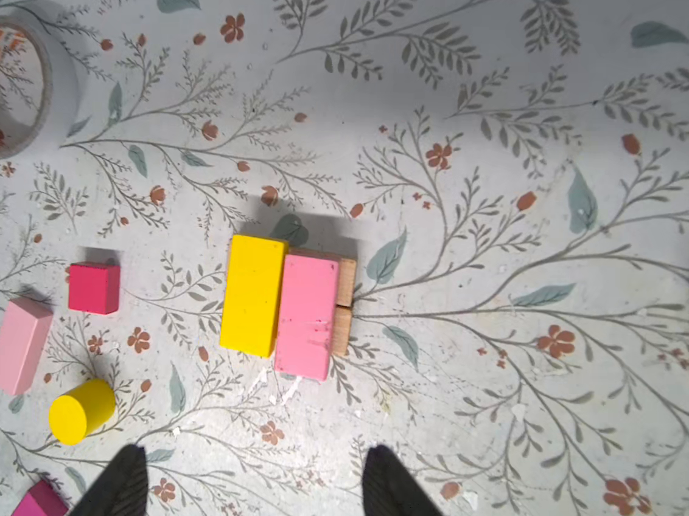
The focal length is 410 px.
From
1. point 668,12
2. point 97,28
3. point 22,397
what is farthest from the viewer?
point 22,397

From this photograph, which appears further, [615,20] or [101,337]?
[101,337]

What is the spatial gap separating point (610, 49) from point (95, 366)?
34.7cm

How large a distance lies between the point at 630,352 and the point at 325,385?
15.2cm

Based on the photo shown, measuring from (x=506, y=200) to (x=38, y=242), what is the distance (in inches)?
12.05

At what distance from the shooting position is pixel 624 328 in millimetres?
236

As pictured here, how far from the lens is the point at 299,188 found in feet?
0.797

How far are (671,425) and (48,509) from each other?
37.4 cm

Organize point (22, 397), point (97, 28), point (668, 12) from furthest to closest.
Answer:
point (22, 397) > point (97, 28) > point (668, 12)

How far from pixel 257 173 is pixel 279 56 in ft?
0.219

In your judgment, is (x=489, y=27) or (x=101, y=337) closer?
(x=489, y=27)

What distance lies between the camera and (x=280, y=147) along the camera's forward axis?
0.794 feet

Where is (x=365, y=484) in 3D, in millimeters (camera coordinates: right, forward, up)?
(4, 99, -48)

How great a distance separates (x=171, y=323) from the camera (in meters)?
0.256

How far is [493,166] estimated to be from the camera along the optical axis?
0.234 meters

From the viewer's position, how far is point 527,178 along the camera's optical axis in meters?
0.233

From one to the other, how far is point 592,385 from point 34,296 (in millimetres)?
350

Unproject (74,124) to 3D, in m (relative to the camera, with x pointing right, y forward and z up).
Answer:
(-0.189, 0.252, 0.089)

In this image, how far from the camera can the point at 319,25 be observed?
234mm

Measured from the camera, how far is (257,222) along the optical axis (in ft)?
0.810

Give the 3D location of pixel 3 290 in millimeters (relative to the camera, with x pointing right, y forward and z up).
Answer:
(-258, 267, -24)

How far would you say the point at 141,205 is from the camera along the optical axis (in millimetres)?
252

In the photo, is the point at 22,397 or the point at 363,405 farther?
the point at 22,397
